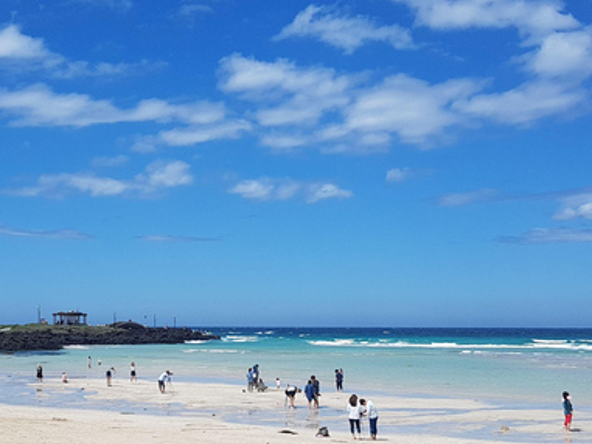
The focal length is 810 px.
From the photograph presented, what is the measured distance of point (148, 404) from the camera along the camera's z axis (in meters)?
37.1

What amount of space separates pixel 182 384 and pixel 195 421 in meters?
19.5

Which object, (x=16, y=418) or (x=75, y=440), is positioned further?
(x=16, y=418)

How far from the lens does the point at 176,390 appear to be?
44897 mm

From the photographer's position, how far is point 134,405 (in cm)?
3638

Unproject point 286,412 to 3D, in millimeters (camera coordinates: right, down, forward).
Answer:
(-472, 7805, 34301)

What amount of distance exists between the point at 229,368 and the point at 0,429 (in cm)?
4157

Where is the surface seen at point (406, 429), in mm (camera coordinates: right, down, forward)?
(3726, 7180, 29597)

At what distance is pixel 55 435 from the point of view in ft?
80.4

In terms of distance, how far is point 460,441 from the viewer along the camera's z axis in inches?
1039

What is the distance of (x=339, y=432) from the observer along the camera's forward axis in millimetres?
28173

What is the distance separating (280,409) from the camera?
35.6m

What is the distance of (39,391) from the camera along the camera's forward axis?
42767 mm

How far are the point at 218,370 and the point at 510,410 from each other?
32.0m

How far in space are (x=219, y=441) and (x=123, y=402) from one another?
14.8 m

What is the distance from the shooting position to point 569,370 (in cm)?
6695

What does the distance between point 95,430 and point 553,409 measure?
67.6 feet

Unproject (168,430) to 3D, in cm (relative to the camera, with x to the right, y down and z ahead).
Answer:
(-425, 690, 2710)

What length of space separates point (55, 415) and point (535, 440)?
1696cm
